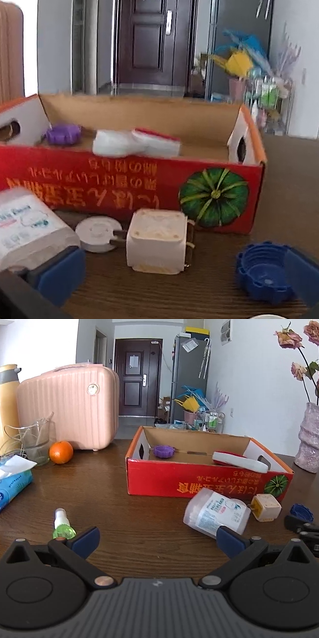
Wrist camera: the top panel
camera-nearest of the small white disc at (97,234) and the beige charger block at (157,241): the beige charger block
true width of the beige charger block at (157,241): 4.3 cm
